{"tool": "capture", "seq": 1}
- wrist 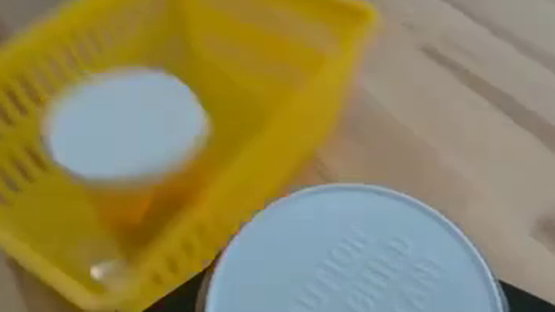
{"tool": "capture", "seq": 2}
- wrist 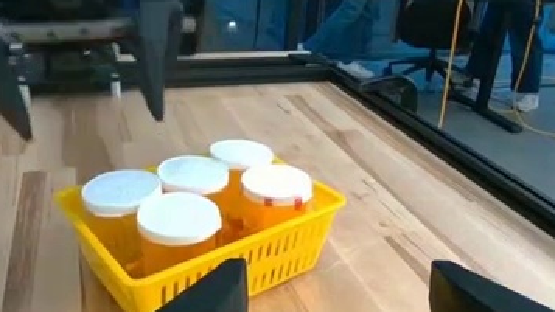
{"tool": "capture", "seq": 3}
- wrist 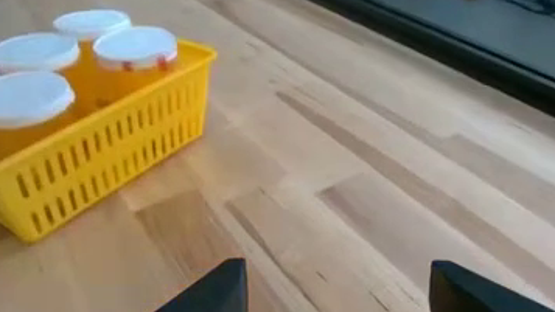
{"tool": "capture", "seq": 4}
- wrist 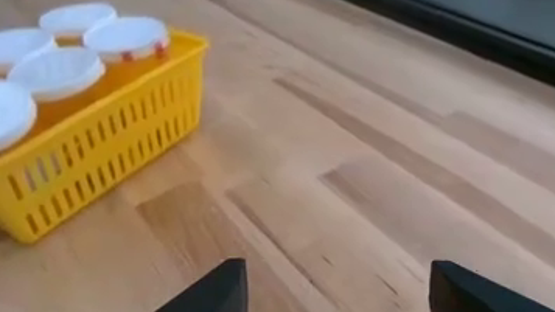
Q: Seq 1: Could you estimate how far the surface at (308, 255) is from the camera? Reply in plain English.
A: Looks like 7.1 cm.
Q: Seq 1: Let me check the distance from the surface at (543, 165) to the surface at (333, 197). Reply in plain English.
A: Close to 18.0 cm.
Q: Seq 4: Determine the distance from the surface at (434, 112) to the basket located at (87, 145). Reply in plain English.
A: Approximately 20.9 cm.
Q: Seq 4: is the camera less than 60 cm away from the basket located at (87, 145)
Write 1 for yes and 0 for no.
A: 1
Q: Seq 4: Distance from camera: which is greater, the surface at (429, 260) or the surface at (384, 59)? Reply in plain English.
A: It's the surface at (384, 59).
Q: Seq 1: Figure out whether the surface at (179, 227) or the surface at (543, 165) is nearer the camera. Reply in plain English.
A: Pretty sure it's the surface at (179, 227).
